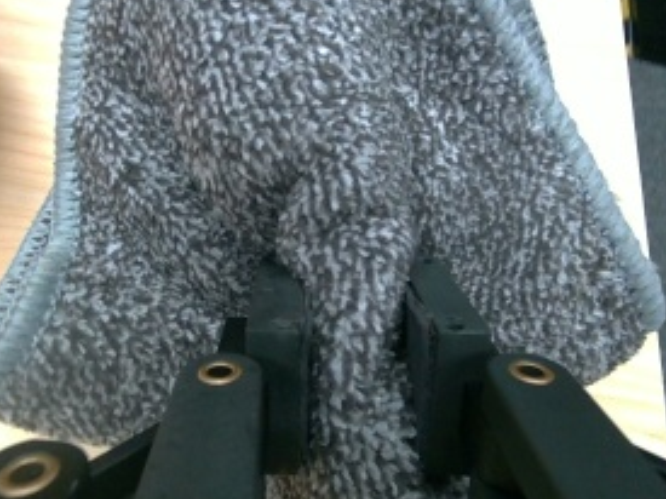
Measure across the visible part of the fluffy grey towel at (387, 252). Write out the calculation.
Physical span ≈ 12.8 cm
Endpoints: (59, 148), (644, 333)
Span in pixels = √((644 - 59)² + (333 - 148)²) = 614 px
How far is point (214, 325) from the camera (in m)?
0.097
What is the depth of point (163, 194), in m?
0.099
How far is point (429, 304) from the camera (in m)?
0.084
